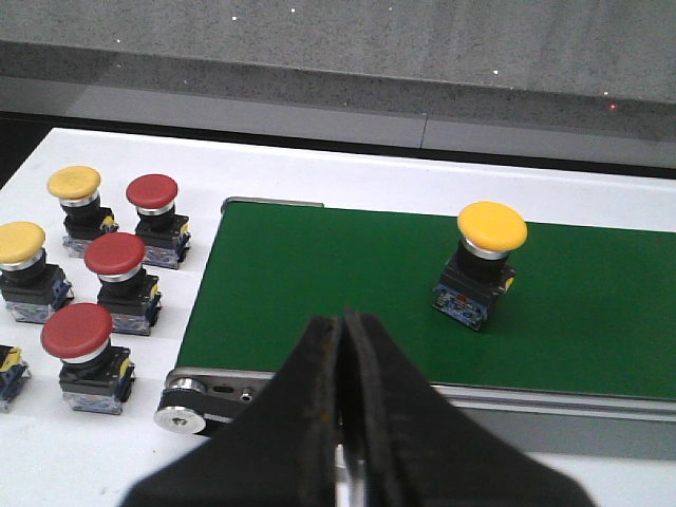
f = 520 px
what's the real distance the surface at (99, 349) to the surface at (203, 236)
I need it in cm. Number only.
18.1
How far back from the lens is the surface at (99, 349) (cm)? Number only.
30.2
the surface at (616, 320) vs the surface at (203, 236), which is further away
surface at (203, 236)
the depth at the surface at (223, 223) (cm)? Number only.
38.6
